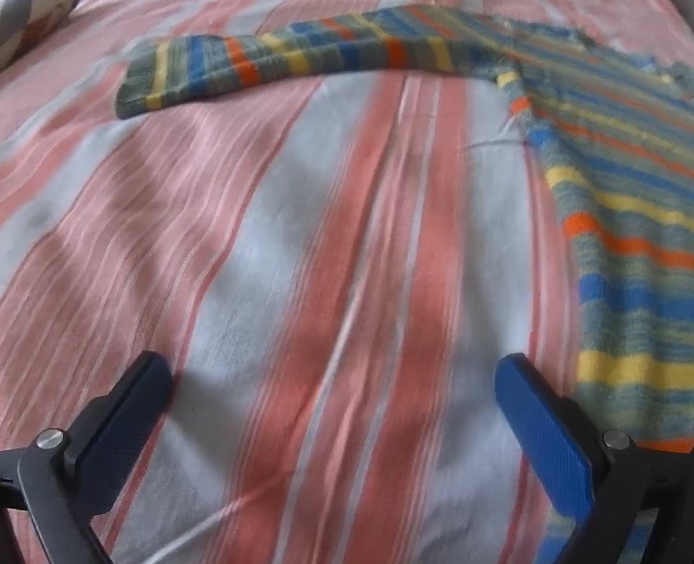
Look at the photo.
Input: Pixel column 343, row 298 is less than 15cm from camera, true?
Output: yep
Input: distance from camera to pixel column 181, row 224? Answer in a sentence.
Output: Pixel column 181, row 224 lies at roughly 12.7cm from the camera.
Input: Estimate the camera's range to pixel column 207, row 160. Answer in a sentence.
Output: The camera is separated from pixel column 207, row 160 by 14.7cm.
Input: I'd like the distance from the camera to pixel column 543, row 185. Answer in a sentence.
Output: Relative to the camera, pixel column 543, row 185 sits at a depth of 14.5cm.
